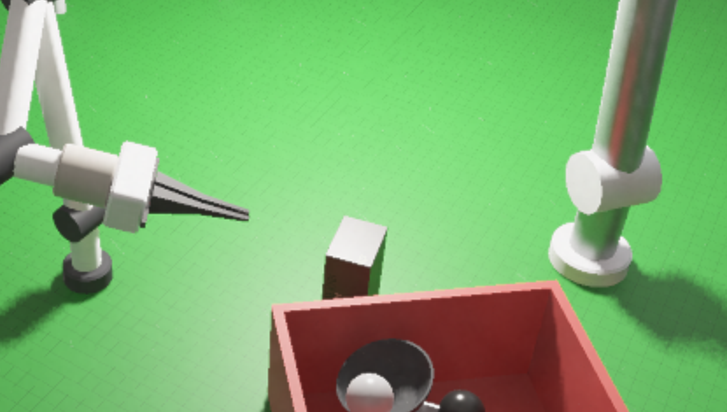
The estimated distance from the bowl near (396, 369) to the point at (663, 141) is 0.86 metres.
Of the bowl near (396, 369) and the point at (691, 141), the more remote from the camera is the point at (691, 141).
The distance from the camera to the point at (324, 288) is 1.43 metres.
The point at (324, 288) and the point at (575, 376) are 0.35 metres apart.
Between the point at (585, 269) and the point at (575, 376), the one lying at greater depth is the point at (585, 269).
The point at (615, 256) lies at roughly 1.64 metres from the camera.
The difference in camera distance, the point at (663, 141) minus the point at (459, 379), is 0.50 metres.
